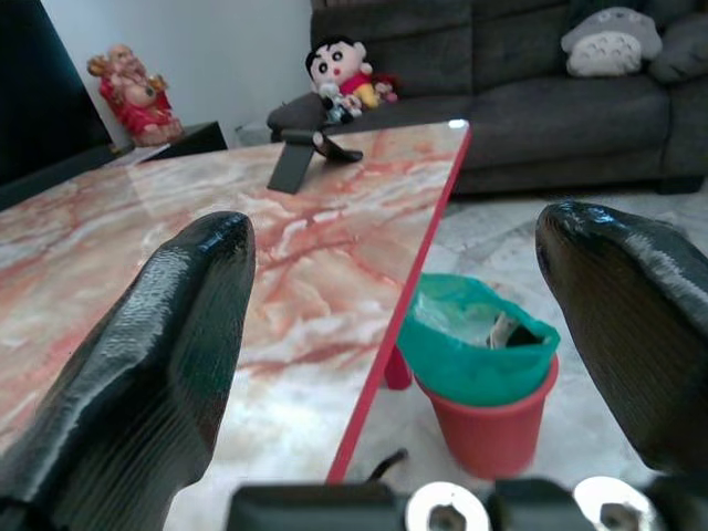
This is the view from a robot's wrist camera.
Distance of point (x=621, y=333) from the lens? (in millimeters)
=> Around 72 millimetres.
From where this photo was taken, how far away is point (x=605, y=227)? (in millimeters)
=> I'd estimate 75 millimetres.
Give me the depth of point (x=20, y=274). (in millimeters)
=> The depth is 549 millimetres.
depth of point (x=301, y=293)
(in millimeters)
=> I'd estimate 365 millimetres.
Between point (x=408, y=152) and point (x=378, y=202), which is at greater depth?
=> Point (x=408, y=152) is further away.
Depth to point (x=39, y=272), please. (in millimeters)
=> 543 millimetres, roughly.
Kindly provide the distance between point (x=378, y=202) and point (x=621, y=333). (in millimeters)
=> That's roughly 425 millimetres.
